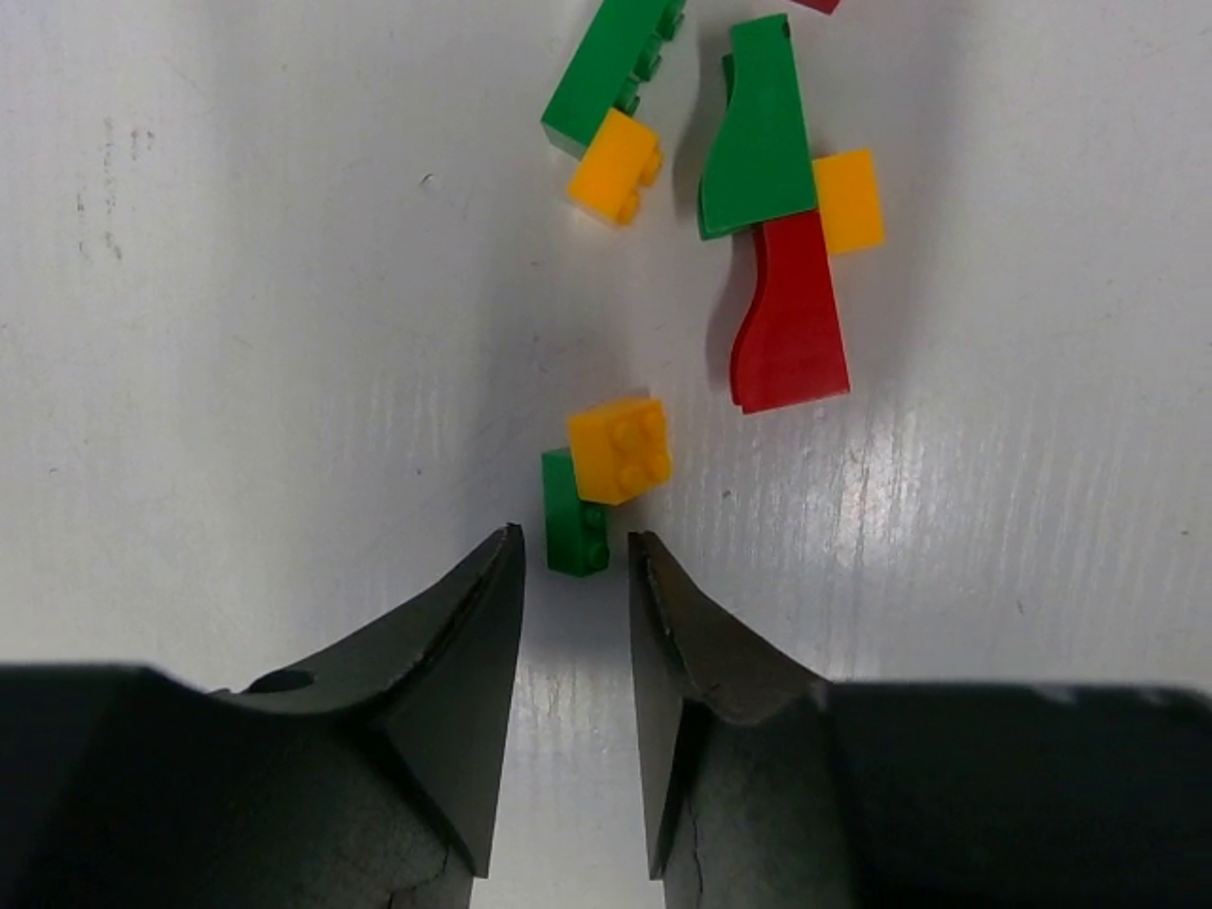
### How long would a straight line from the small green brick at (578, 550) to the orange-yellow lego at (847, 190) be? In meters, please. Tell me briefly.
0.080 m

### depth from camera for the orange-yellow lego at (847, 190)
In meters, please. Tell me briefly.
Depth: 0.124 m.

### Okay, and how long is the orange-yellow lego at (847, 190)? In meters, please. Tell me briefly.
0.016 m.

### Give me the depth of the small green brick at (578, 550). In meters, please. Tell me briefly.
Estimated at 0.144 m.

